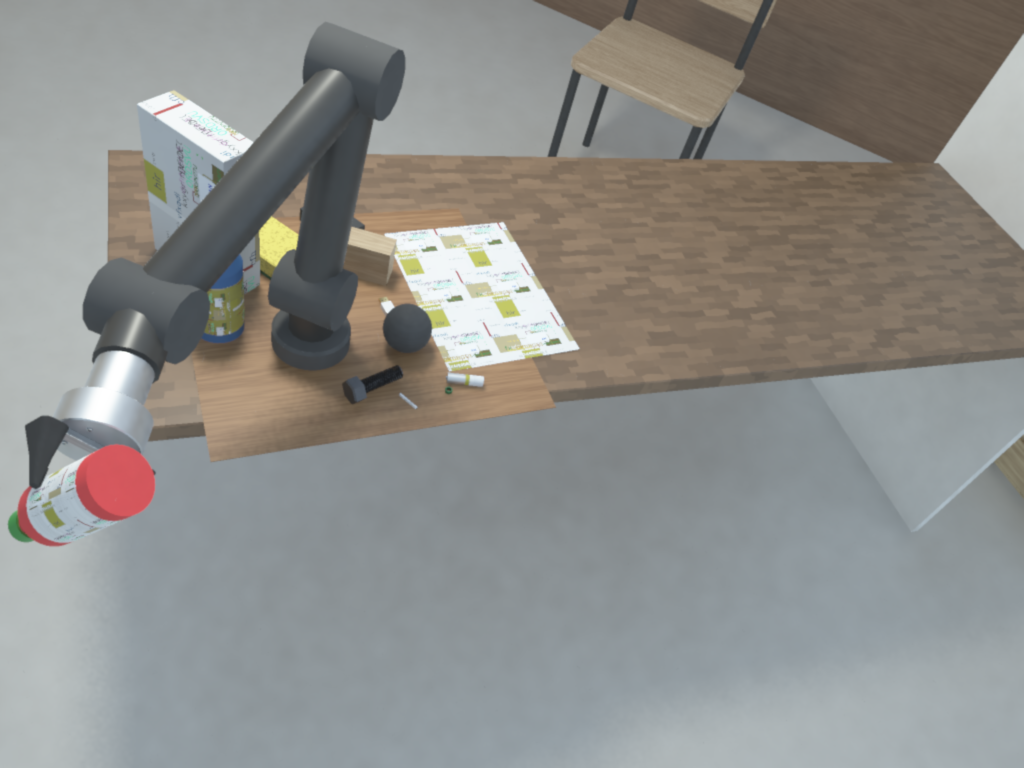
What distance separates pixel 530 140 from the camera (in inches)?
113.14

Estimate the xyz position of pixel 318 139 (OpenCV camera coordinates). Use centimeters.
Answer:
(-20.2, -25.5, 86.8)

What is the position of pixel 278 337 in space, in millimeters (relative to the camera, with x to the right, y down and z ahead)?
(-304, -61, 1082)

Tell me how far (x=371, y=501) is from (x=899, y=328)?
1.095 m

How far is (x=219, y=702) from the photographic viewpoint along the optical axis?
4.777ft

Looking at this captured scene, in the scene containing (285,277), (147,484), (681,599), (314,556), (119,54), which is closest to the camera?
(147,484)

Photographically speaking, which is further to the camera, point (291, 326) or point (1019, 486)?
point (1019, 486)

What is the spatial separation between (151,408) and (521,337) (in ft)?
1.682

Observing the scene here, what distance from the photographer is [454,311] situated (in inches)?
48.64

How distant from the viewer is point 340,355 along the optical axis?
1108 millimetres

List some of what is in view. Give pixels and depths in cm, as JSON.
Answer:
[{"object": "ball", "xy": [407, 328], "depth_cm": 111.0}]

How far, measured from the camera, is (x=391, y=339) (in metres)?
1.121

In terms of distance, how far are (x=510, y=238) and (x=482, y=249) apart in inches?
2.43

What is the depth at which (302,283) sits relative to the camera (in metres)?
1.021

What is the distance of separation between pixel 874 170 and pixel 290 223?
1.274m

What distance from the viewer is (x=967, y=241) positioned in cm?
170.3

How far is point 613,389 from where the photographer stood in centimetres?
121.6

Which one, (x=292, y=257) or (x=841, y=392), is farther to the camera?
(x=841, y=392)
